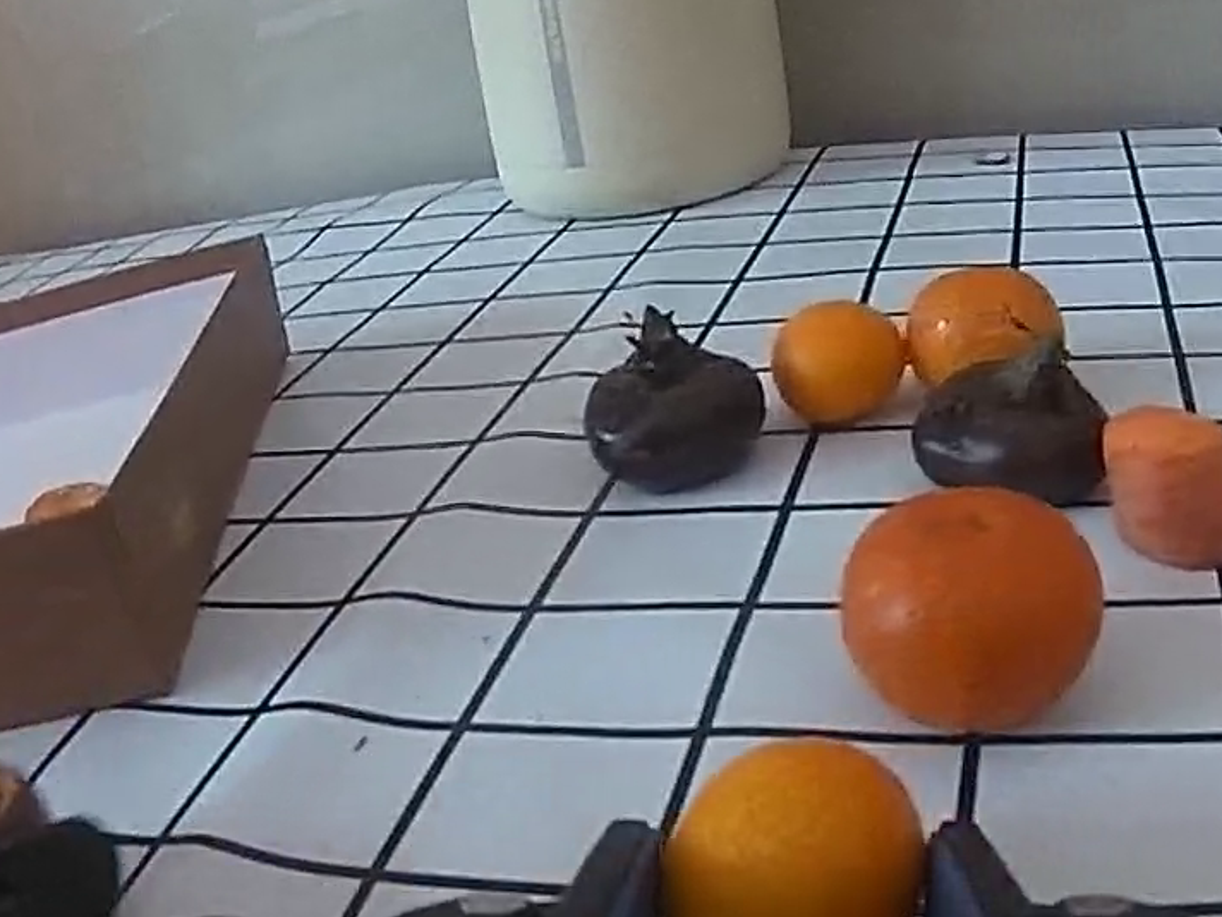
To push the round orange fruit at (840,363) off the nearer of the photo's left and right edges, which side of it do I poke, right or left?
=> left
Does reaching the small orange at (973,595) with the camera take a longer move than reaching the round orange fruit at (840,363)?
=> no
